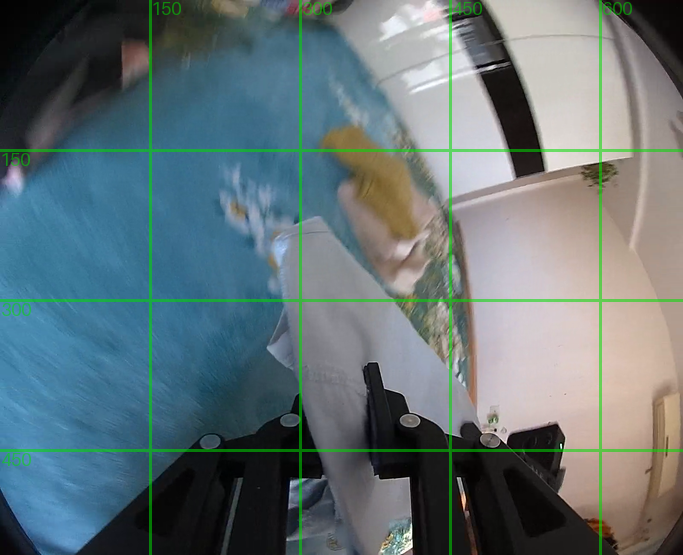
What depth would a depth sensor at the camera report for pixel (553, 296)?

around 1.32 m

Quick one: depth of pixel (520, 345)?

around 1.46 m

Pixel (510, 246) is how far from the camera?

around 1.42 m

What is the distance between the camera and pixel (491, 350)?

around 1.56 m

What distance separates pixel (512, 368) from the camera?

around 1.50 m

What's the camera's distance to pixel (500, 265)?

around 1.46 m

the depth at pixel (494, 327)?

around 1.54 m

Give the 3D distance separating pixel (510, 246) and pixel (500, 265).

around 0.14 m

